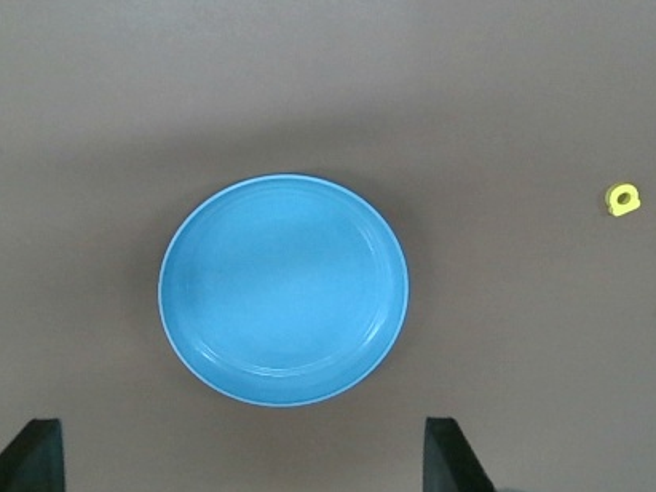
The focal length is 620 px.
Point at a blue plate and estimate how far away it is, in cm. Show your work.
Position in the image: (284, 275)
Edge pixels: (160, 289), (407, 289)
Span in the image = 407 − 160 = 247 px
True span ≈ 19.7 cm
Depth = focal length × true span / span in the image = 620 × 19.7 / 247 = 49.4 cm
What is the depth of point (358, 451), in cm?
56.1
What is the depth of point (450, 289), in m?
0.524
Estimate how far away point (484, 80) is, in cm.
48.0
